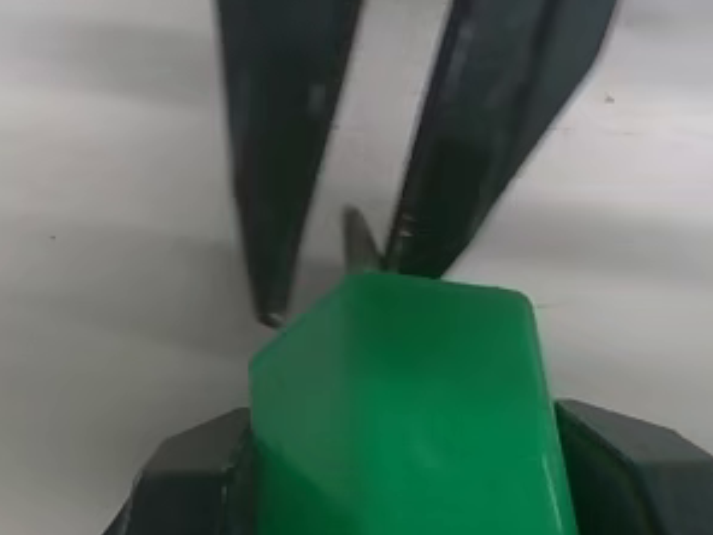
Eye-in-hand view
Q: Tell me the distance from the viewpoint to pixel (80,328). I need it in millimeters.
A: 112 mm
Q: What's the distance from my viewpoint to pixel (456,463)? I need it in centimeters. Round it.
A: 8 cm
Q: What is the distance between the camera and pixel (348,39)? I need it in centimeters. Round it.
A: 10 cm
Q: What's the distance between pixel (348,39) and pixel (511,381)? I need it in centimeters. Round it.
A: 4 cm
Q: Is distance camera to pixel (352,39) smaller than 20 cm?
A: yes
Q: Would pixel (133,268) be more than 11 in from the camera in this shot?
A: no
